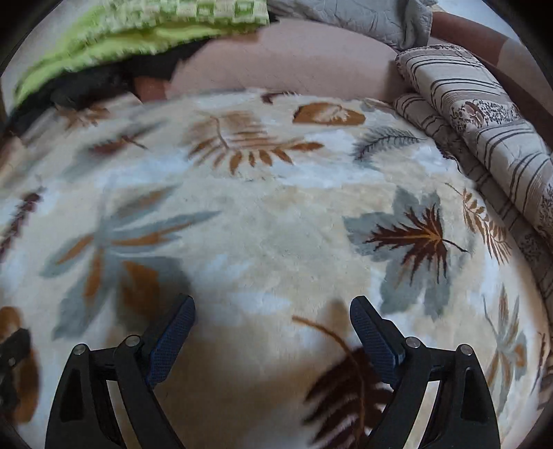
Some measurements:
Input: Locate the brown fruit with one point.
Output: I don't see a brown fruit.
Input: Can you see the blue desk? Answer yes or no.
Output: no
